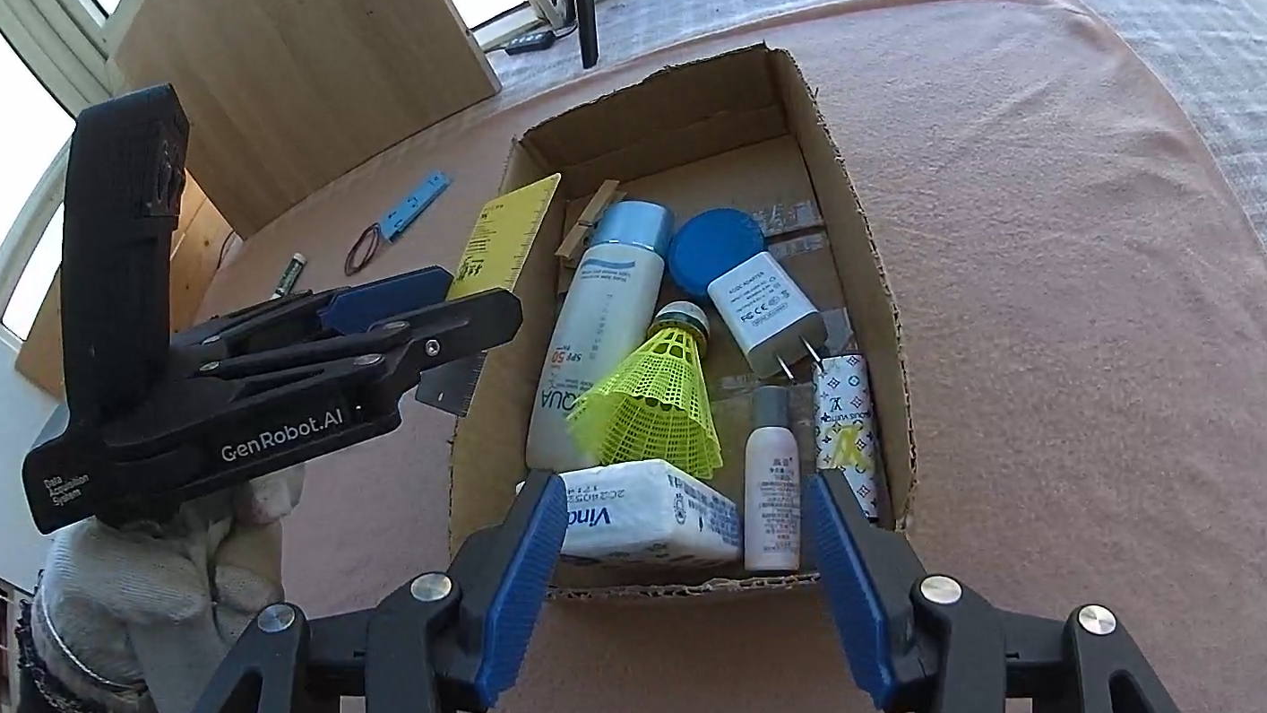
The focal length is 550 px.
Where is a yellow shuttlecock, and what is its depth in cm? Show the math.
Position in the image: (659, 398)
Endpoints: (572, 406), (707, 390)
Size in pixels = sqrt((707 - 572)**2 + (406 - 390)**2) = 136 px
Physical size ~ 5.2 cm
Depth = focal length * physical size / size in pixels = 550 * 5.2 / 136 = 21.0 cm
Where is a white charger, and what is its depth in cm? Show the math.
Position in the image: (767, 304)
Endpoints: (732, 336), (804, 292)
Size in pixels = sqrt((804 - 732)**2 + (336 - 292)**2) = 84 px
Physical size ~ 3.5 cm
Depth = focal length * physical size / size in pixels = 550 * 3.5 / 84 = 22.9 cm
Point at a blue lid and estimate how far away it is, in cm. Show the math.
Position in the image: (713, 250)
Endpoints: (674, 283), (748, 213)
Size in pixels = sqrt((748 - 674)**2 + (283 - 213)**2) = 102 px
Physical size ~ 5.1 cm
Depth = focal length * physical size / size in pixels = 550 * 5.1 / 102 = 27.5 cm
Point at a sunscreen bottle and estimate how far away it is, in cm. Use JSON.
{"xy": [597, 335], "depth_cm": 25.1}
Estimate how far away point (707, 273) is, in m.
0.265
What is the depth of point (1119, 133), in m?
0.232
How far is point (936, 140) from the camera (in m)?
0.279
